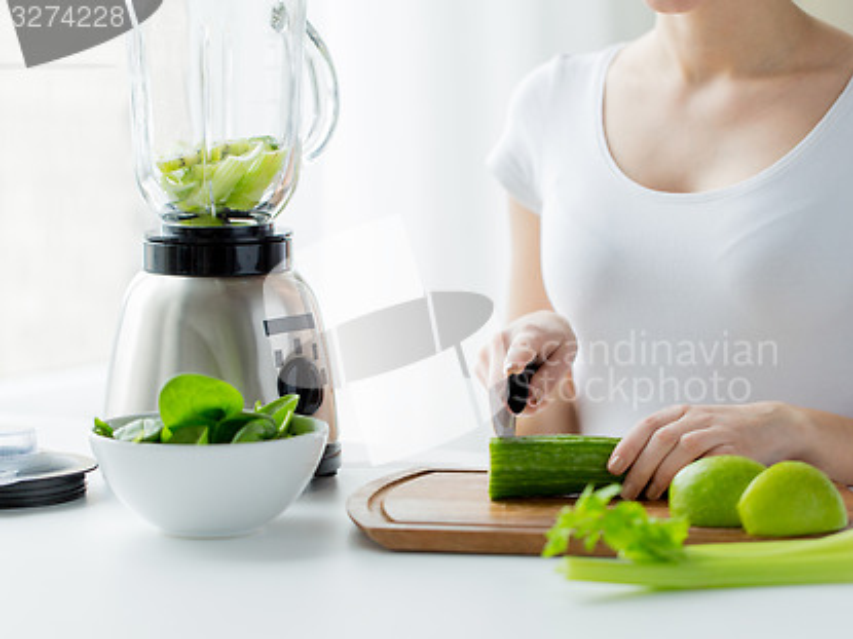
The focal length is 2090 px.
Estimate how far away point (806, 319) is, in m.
1.902
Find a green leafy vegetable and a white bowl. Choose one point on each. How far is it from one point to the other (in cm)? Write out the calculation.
Green leafy vegetable: pixel (757, 559), depth ≈ 136.5 cm
White bowl: pixel (210, 479), depth ≈ 145.9 cm
Offset across the image ≈ 37.3 cm
Depth offset = 145.9 - 136.5 = 9.4 cm
Distance = √(offset across the image² + depth offset²) = √(37.3² + 9.4²) = 38.5 cm
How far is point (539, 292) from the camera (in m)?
2.122
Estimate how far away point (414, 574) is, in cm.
141.1
